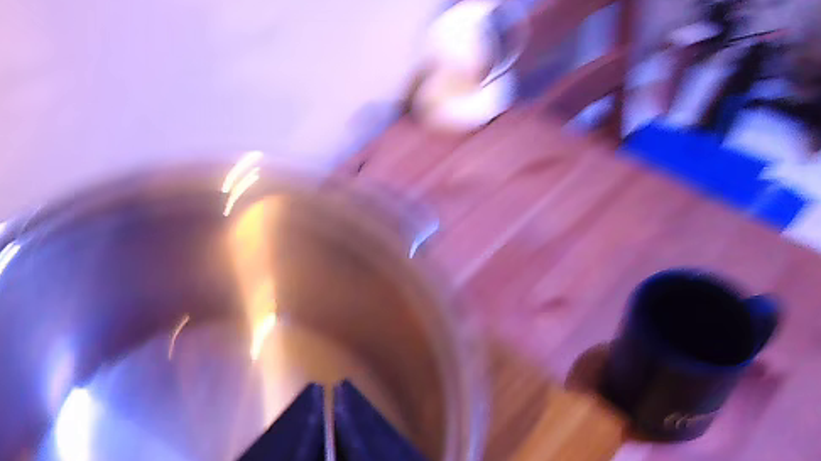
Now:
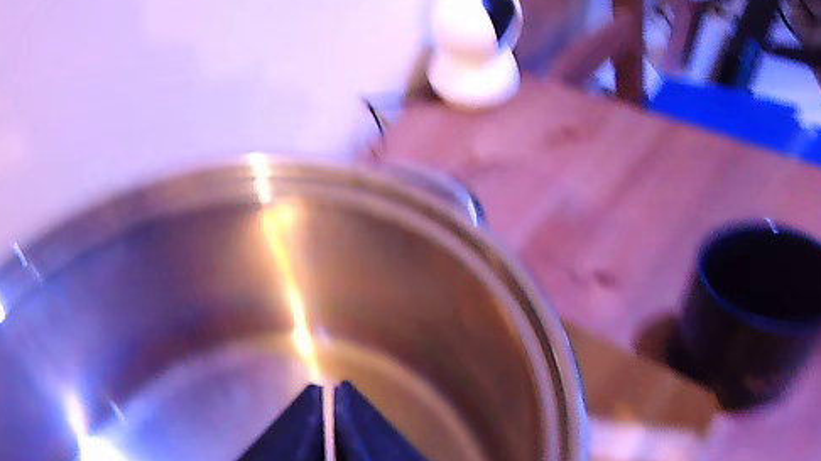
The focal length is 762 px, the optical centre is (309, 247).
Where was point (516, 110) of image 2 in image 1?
[494, 139]
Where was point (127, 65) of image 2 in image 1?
[136, 58]
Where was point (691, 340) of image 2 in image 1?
[621, 373]
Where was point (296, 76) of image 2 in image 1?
[293, 83]
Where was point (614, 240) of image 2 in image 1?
[567, 272]
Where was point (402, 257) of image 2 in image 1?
[360, 271]
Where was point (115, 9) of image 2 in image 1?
[131, 7]
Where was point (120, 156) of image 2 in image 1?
[119, 141]
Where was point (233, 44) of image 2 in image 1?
[237, 49]
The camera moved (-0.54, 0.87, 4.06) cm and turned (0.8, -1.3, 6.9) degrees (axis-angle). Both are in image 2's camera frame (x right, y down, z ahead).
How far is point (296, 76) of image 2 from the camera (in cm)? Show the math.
Same point in image 1: (293, 83)
Lens distortion: small
Without the rotation = (293, 83) rotated by (-0.8, 1.3, -6.9) degrees = (291, 96)
Disparity in y = 96 - 76 = 20 px
Pixels from centre = 96 - 247 = -151 px
Depth = (focal length * move down - pixels from centre * move ahead) / disparity = (762 * 0.87 - (-151) * 4.06) / 20 = (662.94 - (-613.06)) / 20 = 1276 / 20 = 63.8 cm
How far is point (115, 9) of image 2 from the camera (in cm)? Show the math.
Same point in image 1: (131, 7)
Lens distortion: small
Without the rotation = (131, 7) rotated by (-0.8, 1.3, -6.9) degrees = (123, 42)
Disparity in y = 42 - 9 = 33 px
Pixels from centre = 42 - 247 = -205 px
Depth = (focal length * move down - pixels from centre * move ahead) / disparity = (762 * 0.87 - (-205) * 4.06) / 33 = (662.94 - (-832.3)) / 33 = 1495.24 / 33 = 45.3 cm
